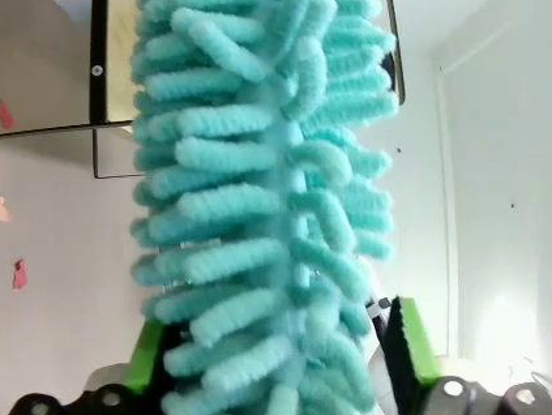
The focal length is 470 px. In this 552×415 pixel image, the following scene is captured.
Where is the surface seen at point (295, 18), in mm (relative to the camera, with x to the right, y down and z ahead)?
(5, -41, 97)

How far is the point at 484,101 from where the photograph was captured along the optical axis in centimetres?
287.3

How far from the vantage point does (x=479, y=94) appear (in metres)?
2.94

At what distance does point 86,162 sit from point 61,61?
6.22 inches

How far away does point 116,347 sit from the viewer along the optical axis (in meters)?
0.74

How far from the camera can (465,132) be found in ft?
10.51

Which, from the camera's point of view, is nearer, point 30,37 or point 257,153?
point 257,153

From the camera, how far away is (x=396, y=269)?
356.0cm

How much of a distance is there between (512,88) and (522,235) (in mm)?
868

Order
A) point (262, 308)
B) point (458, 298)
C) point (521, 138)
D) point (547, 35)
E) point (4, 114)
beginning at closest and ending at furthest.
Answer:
point (262, 308), point (4, 114), point (547, 35), point (521, 138), point (458, 298)

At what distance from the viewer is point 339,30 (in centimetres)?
11.2

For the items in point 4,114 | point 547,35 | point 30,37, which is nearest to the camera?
point 4,114

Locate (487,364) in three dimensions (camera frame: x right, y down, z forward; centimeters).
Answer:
(148.0, 109.2, 294.2)

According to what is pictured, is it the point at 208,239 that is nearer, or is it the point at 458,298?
the point at 208,239

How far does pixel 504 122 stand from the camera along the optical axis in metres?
2.67

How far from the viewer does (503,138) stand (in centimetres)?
270.2

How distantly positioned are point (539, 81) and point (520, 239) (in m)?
0.93

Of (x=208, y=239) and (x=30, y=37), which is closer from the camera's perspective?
(x=208, y=239)

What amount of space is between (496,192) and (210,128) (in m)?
3.10

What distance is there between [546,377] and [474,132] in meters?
1.69

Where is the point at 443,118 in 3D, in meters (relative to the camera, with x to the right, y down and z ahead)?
(1.329, -0.692, 3.537)

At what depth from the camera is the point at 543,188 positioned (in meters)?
2.30

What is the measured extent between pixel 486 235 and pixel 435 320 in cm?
88.6
